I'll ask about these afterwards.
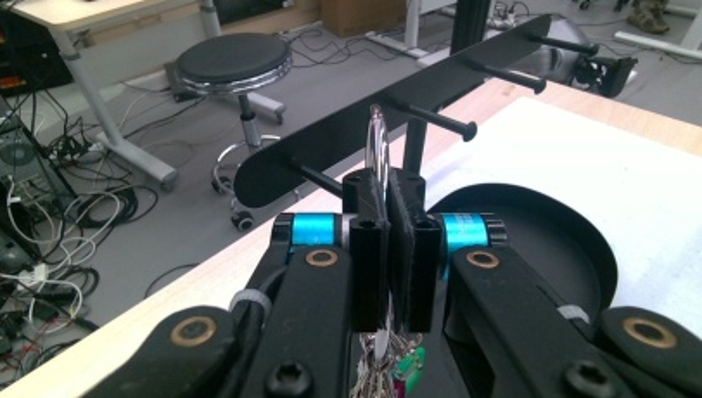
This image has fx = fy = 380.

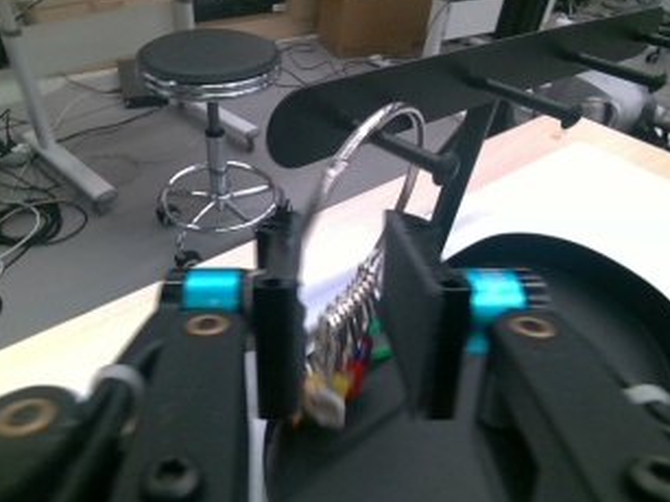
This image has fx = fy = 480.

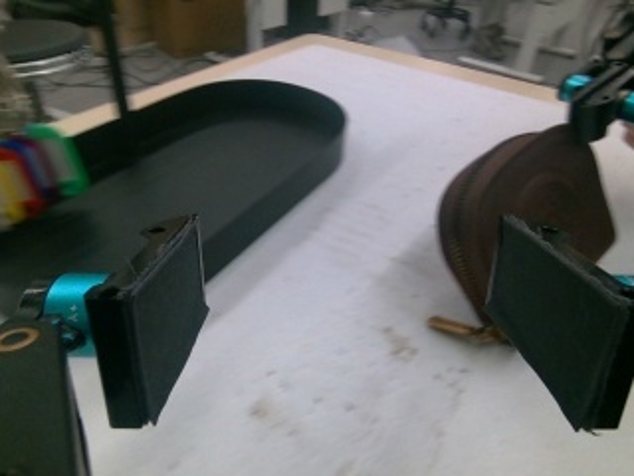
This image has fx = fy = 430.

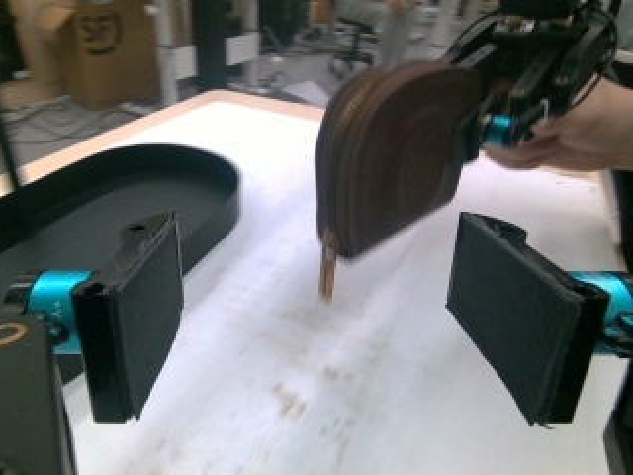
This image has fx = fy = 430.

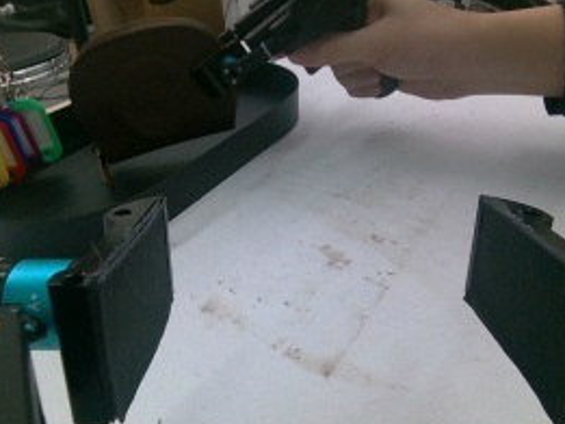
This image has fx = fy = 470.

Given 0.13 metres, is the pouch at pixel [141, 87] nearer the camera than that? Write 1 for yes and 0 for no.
0
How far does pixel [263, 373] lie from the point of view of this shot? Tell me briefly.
0.206 metres.
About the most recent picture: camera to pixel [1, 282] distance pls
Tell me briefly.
Looks like 0.081 metres.
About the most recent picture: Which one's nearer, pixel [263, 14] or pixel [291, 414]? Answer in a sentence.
Pixel [291, 414] is nearer the lens.
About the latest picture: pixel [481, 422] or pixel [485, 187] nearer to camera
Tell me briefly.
Pixel [481, 422], it seems.
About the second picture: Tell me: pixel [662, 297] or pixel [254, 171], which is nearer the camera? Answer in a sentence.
The closer one is pixel [662, 297].
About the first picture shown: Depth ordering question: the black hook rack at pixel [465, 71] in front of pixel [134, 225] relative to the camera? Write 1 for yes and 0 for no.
1
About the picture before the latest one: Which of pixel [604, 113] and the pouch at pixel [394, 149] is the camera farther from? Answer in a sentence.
Pixel [604, 113], it's more distant.
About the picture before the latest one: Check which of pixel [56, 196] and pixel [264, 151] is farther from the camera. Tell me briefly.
Pixel [264, 151], by depth.
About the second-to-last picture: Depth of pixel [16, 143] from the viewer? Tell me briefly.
About 1.921 metres from the camera.
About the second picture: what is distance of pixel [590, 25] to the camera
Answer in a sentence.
It's roughly 0.219 metres from the lens.
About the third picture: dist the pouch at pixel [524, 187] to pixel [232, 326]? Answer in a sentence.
My estimate is 0.163 metres.
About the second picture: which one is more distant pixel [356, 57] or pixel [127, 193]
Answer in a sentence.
Pixel [356, 57] is further away.
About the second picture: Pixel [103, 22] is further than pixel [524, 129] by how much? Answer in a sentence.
Depth difference is 0.856 metres.
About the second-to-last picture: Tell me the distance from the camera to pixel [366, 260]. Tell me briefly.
0.335 metres from the camera.
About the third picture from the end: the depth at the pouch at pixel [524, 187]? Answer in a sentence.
The camera is 0.216 metres from the pouch at pixel [524, 187].
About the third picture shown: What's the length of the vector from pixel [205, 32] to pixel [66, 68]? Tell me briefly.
Approximately 1.711 metres.
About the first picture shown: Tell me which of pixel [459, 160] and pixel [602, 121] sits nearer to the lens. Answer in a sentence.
Pixel [459, 160] is nearer the lens.
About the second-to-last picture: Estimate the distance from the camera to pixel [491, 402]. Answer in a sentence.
It's roughly 0.240 metres from the lens.
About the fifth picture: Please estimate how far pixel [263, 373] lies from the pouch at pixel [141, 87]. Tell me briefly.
Approximately 0.203 metres.
